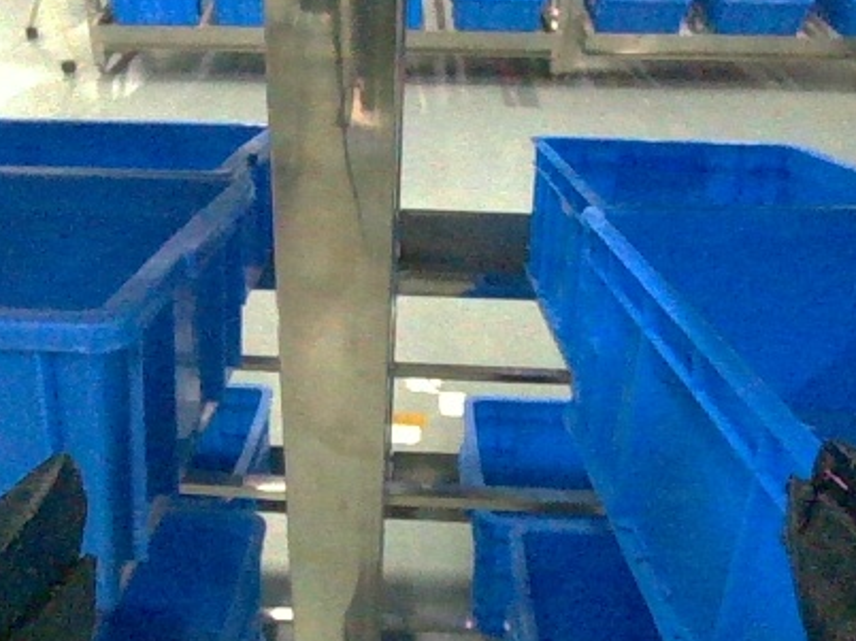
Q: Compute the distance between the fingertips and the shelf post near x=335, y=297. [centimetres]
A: Looks like 18cm.
